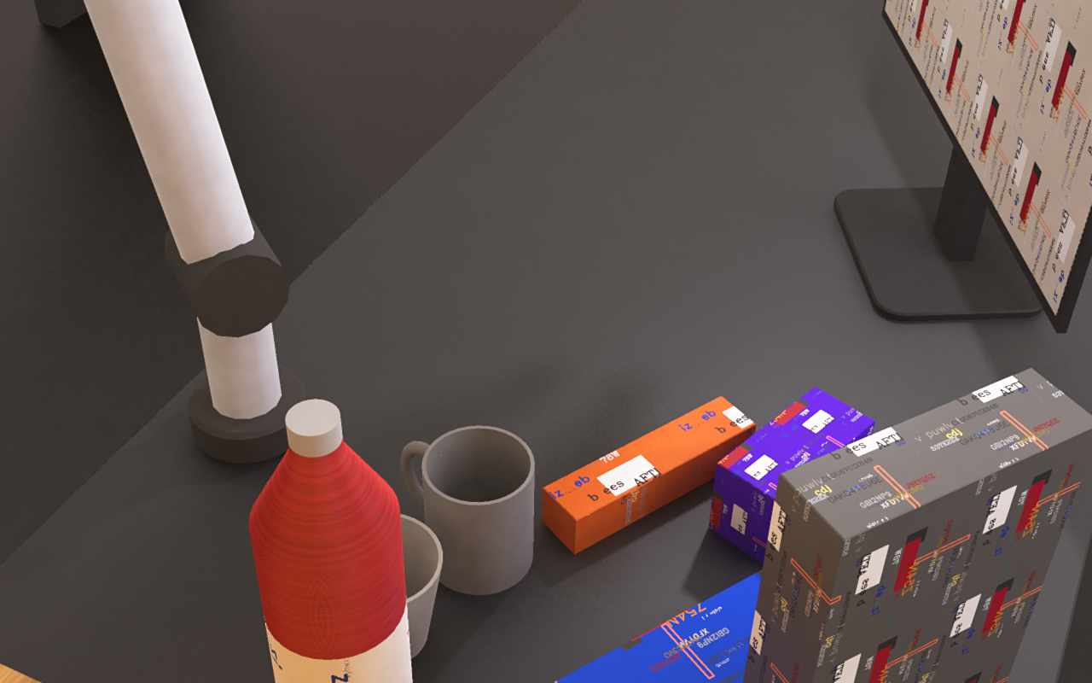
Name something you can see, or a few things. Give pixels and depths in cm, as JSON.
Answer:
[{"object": "box", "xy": [642, 475], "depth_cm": 111.6}, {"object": "mug", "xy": [477, 529], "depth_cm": 102.3}]

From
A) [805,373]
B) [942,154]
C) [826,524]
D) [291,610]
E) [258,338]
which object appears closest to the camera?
[826,524]

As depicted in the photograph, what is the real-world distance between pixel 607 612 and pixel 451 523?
0.463 ft

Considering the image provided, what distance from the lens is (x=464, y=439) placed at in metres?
1.07

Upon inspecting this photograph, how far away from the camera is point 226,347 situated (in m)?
1.12

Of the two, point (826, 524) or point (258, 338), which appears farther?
point (258, 338)

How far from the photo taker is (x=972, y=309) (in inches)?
52.77

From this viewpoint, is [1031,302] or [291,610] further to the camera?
[1031,302]

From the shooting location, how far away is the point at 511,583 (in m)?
1.07

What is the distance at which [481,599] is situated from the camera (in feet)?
3.50

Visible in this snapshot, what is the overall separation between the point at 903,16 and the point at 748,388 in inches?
19.51

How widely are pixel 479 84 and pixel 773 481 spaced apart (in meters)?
2.31

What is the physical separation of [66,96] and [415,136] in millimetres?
817

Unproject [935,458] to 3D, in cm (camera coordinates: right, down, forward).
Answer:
(21.8, 6.6, 77.8)

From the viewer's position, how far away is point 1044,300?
3.773ft

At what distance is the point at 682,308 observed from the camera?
135.0 cm

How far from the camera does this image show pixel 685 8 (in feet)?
6.07

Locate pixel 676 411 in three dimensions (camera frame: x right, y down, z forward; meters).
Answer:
(0.116, 0.063, 1.235)
